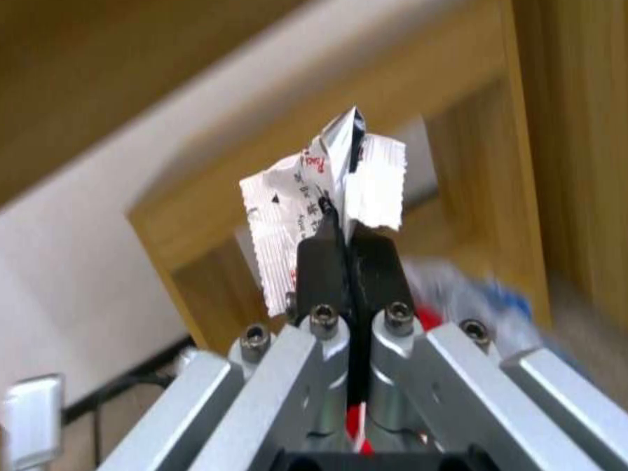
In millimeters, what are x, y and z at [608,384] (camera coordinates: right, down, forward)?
(476, 180, 557)

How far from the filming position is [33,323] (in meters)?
1.111

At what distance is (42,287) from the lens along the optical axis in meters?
1.076

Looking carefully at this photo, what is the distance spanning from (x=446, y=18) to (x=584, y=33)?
217 mm

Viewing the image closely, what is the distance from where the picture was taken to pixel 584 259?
2.202ft

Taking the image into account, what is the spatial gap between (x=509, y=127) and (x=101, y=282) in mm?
1173

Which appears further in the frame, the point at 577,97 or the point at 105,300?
the point at 105,300

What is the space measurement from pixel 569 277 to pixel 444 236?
0.862 ft

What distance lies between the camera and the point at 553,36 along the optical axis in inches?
22.23

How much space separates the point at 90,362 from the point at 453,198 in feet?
4.098

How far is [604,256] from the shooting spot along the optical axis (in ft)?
2.037

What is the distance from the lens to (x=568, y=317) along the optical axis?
663 mm

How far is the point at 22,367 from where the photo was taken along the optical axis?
1153 mm

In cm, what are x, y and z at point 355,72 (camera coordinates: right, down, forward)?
(5.9, -17.7, 49.1)

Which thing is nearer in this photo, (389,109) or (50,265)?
(389,109)

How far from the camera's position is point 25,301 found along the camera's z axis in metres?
1.082

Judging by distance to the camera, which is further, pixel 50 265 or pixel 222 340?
pixel 50 265
